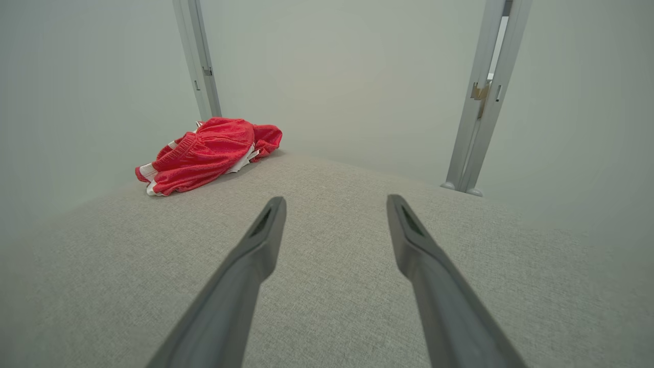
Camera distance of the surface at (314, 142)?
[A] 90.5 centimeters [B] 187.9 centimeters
A
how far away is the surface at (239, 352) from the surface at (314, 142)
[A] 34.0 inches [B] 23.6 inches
A
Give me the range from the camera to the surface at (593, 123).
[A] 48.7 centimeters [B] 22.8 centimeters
A
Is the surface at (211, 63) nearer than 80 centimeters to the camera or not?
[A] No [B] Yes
A
